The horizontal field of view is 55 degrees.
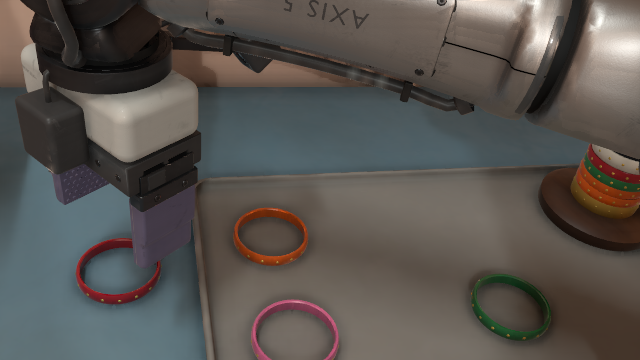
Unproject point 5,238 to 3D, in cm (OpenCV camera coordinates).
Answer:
(-24.0, 4.5, 46.8)

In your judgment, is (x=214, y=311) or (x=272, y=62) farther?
(x=272, y=62)

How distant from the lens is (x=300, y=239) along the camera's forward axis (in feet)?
1.644

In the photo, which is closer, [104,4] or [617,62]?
[617,62]

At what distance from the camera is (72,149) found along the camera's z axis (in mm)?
327

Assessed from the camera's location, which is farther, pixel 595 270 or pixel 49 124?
pixel 595 270

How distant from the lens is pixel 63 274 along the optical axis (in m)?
0.448

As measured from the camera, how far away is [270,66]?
692 millimetres

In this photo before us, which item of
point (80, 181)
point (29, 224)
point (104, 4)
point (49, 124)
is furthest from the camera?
point (29, 224)

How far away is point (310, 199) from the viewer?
1.781ft

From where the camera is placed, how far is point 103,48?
0.978 ft

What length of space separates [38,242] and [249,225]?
0.162m

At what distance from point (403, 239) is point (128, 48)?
11.46 inches

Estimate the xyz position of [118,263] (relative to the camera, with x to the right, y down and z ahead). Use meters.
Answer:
(-0.152, 0.063, 0.463)

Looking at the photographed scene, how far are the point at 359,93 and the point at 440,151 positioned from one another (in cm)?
13.0

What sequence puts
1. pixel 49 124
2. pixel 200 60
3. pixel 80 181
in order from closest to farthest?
pixel 49 124
pixel 80 181
pixel 200 60

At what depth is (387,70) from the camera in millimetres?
287

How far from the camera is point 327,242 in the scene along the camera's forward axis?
0.502 meters

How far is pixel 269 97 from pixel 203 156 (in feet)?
0.438

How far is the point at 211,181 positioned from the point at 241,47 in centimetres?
24.8

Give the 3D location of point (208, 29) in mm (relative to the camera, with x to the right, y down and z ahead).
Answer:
(-53, -72, 295)

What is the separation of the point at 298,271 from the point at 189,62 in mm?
304

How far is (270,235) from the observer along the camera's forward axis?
1.641 ft
